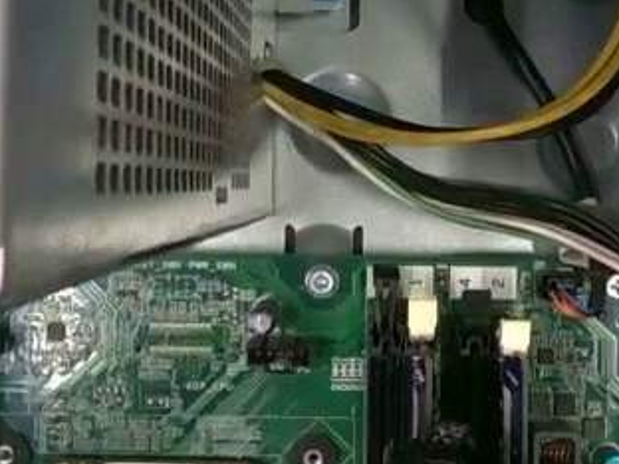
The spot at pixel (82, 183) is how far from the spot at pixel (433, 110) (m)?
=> 0.145 m
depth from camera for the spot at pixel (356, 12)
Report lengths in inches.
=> Somewhere near 7.9 in.
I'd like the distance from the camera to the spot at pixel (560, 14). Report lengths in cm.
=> I'd say 19.8 cm.
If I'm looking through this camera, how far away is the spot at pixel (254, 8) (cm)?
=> About 16.7 cm.
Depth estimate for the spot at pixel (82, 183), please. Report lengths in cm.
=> Roughly 6.8 cm.
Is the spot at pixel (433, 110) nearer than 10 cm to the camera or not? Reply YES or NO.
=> NO
